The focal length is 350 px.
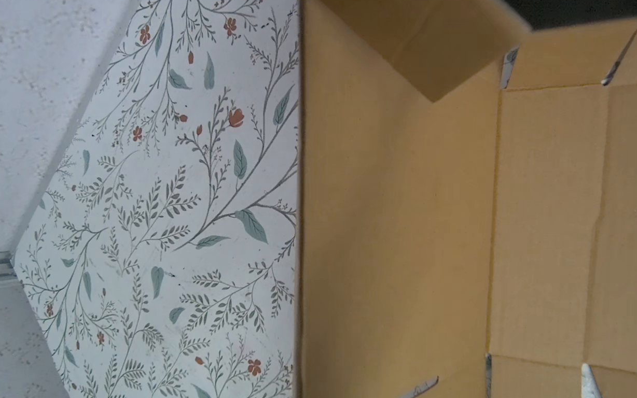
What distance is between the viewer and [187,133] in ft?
1.067

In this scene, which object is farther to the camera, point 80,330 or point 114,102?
point 80,330

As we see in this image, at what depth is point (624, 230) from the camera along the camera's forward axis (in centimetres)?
18.3

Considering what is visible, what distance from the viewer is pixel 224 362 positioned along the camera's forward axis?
0.996ft

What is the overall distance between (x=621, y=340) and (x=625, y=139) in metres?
0.096

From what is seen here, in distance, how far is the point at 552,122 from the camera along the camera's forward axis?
19.9 centimetres

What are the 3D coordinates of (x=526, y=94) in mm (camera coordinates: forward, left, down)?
(204, -115, -54)

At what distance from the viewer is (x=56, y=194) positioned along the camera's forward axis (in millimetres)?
425

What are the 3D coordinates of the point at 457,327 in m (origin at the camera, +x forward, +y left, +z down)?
(0.177, -0.071, 0.062)

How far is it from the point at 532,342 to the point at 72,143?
1.580 ft

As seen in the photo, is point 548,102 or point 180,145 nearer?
point 548,102

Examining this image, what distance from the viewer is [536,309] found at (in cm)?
19.8

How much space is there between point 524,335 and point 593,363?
0.032 m

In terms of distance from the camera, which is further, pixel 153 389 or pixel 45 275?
pixel 45 275

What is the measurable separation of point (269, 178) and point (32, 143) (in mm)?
339

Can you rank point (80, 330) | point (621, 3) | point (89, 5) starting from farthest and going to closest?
point (80, 330)
point (89, 5)
point (621, 3)

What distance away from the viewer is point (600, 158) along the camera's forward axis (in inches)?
7.45

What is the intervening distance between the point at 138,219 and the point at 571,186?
363 millimetres

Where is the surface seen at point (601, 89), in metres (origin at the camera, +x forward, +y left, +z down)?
(0.189, -0.144, -0.052)

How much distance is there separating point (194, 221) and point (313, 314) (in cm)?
24.3

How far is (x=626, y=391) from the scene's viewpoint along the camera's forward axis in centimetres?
17.9

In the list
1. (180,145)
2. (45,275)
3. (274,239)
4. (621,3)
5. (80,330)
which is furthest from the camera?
(45,275)

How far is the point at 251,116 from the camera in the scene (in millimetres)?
292
